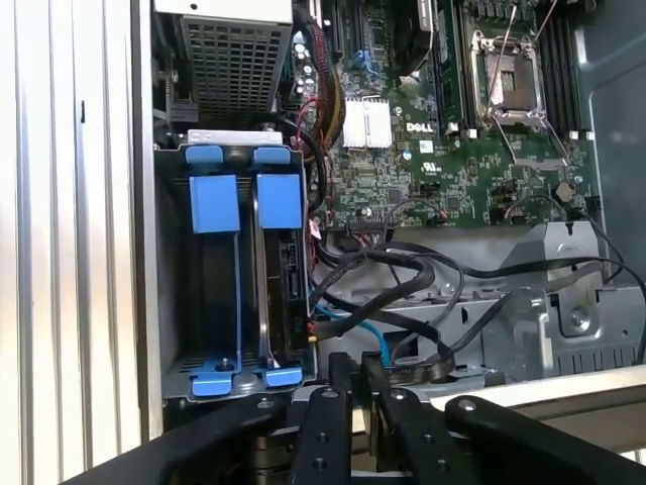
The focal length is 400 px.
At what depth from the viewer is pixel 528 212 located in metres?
0.387

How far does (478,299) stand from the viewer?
283mm

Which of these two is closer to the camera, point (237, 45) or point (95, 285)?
point (237, 45)

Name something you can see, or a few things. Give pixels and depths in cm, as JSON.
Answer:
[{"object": "disk", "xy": [290, 273], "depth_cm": 19.3}]

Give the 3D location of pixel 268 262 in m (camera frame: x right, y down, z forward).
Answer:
(-0.025, 0.007, 0.191)

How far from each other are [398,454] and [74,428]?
0.305 meters

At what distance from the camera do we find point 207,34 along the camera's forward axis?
19.6cm

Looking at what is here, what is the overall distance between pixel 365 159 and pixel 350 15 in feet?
0.435

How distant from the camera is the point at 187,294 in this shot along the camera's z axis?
298 millimetres

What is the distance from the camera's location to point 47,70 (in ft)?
1.048

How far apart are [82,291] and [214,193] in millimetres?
197

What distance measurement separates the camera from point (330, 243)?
0.342m

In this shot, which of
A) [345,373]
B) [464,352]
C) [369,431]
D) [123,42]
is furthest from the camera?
[123,42]

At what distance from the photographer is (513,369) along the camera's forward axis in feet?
0.784

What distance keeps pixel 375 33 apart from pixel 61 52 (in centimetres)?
26.8

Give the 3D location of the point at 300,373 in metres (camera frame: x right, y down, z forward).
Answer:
(-0.010, 0.057, 0.180)

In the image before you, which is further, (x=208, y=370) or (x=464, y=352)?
(x=464, y=352)

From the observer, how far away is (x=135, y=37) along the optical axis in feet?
0.558
